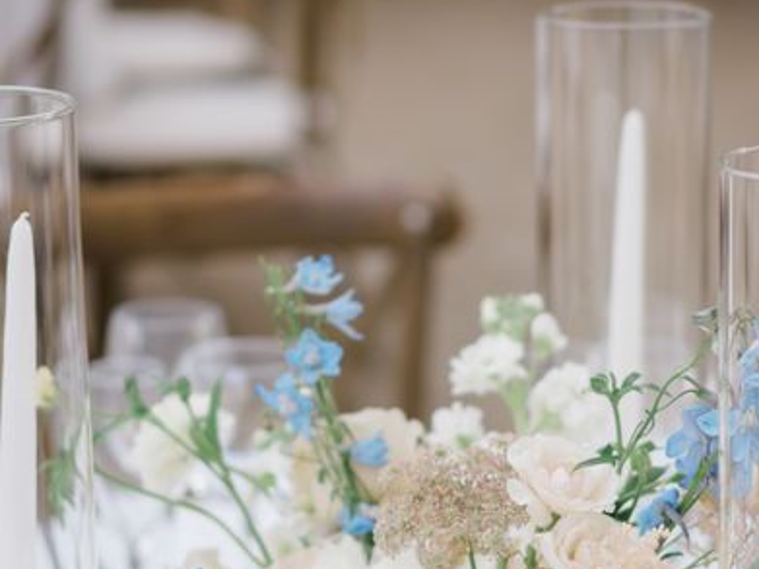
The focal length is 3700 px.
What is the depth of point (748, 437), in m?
1.769
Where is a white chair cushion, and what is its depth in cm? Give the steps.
Location: (195, 127)
Endpoints: (80, 136), (307, 115)
Span in the image = sqrt((307 - 80)**2 + (136 - 115)**2) = 228 px
True span ~ 29.4 cm
Distance = focal length * true span / span in the image = 3700 * 29.4 / 228 = 477.1 cm
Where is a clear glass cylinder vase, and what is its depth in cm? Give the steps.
Location: (626, 179)
Endpoints: (614, 0), (629, 369)
Span in the image = sqrt((629 - 614)**2 + (369 - 0)**2) = 369 px
True span ~ 22.3 cm
Distance = focal length * true span / span in the image = 3700 * 22.3 / 369 = 223.6 cm
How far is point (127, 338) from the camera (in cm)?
261.3
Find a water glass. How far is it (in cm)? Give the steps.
Location: (162, 329)
Endpoints: (105, 336), (226, 319)
Span in the image = sqrt((226 - 105)**2 + (336 - 319)**2) = 122 px
True span ~ 8.6 cm
Distance = focal length * true span / span in the image = 3700 * 8.6 / 122 = 260.8 cm
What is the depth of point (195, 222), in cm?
368.6
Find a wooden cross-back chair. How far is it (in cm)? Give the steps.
Location: (284, 235)
Endpoints: (82, 208), (431, 270)
Span in the image = sqrt((431 - 82)**2 + (270 - 208)**2) = 354 px
True span ~ 34.8 cm
Distance = focal length * true span / span in the image = 3700 * 34.8 / 354 = 363.7 cm
